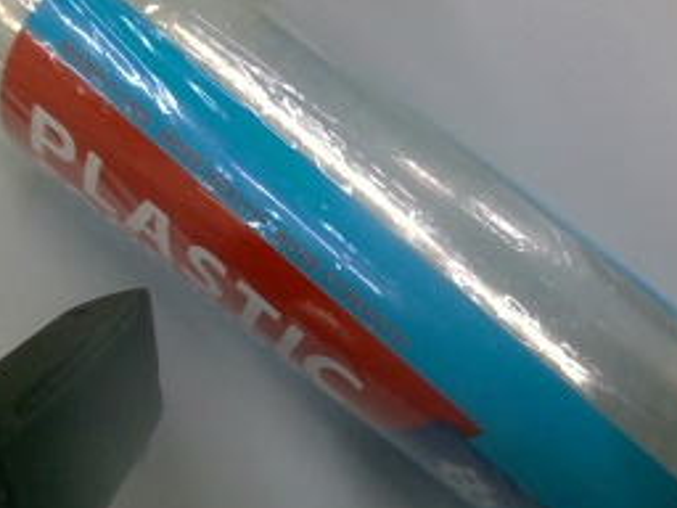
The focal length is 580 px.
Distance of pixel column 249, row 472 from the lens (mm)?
Approximately 138 millimetres.
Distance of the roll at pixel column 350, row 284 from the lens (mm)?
Approximately 111 millimetres.
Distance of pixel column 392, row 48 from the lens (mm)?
Approximately 175 millimetres.
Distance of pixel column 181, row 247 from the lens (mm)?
Approximately 120 millimetres.
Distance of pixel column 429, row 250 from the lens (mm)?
Approximately 110 millimetres.
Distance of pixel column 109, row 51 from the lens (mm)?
Approximately 117 millimetres.
